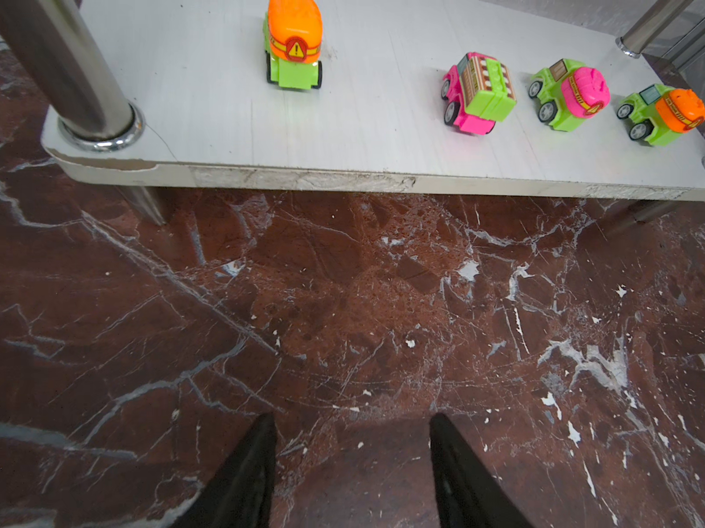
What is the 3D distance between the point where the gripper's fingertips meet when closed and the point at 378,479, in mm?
92

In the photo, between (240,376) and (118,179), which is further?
(240,376)

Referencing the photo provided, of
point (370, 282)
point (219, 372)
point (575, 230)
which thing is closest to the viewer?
point (219, 372)

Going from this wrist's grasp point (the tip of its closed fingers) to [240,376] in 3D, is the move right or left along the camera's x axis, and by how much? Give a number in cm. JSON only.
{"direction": "left", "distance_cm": 6.3}

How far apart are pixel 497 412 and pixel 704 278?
30.5 centimetres

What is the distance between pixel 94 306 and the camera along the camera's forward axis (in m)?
0.163

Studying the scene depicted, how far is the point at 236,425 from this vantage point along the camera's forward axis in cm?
15.7

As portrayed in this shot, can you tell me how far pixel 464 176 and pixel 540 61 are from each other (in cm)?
17.6

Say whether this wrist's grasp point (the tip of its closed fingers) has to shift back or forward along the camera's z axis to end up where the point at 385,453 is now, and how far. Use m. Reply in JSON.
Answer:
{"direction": "forward", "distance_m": 0.074}

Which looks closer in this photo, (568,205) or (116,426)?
(116,426)

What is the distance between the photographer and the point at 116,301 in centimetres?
16.6

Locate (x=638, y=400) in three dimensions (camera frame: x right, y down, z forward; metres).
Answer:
(0.221, 0.098, 0.225)

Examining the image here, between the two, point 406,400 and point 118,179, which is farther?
point 406,400

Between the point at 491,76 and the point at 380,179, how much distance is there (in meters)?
0.083

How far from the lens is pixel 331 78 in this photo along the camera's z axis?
0.597 feet

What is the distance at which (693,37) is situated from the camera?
519 mm

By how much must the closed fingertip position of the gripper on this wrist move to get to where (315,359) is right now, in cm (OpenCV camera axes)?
(-2.3, 0.3, 8.5)

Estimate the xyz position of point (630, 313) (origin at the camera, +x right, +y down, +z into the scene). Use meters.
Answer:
(0.247, 0.041, 0.258)

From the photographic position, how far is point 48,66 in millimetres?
102

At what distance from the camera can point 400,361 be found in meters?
0.191

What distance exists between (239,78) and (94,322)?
0.475 ft

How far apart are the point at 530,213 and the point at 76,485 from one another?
0.351m

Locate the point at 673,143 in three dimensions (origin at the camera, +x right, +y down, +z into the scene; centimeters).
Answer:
(29.2, -10.3, 26.3)

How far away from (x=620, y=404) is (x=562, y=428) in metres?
0.061

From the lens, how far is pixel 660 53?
549 mm

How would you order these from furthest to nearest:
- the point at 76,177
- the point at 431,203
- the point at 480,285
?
1. the point at 431,203
2. the point at 480,285
3. the point at 76,177

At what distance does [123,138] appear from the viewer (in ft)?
0.428
